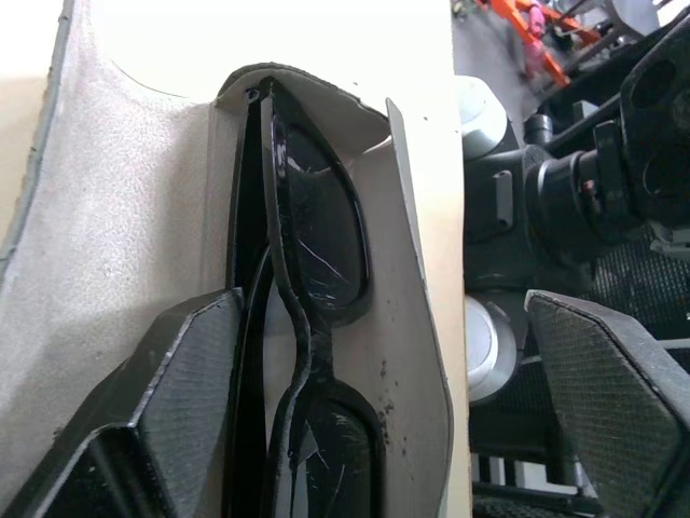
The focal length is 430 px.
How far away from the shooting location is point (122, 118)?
11.0 centimetres

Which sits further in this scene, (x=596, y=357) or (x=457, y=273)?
(x=457, y=273)

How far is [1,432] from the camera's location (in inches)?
3.16

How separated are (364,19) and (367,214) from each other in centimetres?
10.2

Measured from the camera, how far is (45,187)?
0.311 ft

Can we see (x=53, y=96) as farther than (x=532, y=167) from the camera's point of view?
No

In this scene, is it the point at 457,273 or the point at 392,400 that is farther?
the point at 457,273

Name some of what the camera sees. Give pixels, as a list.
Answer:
- black glasses (314,323)

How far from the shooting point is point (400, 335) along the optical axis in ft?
0.396

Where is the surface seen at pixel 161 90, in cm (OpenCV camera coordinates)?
(-5.2, -5.0, 11.8)

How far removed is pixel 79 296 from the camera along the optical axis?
9.4 cm

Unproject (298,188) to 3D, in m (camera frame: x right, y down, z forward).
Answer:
(-0.011, -0.019, 0.108)

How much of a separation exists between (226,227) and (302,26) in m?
0.094

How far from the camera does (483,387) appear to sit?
305 mm

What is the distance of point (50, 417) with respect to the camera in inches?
3.34

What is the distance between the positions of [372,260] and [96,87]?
0.087m

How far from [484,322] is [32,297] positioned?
0.279 m

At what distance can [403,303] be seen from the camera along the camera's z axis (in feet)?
0.402
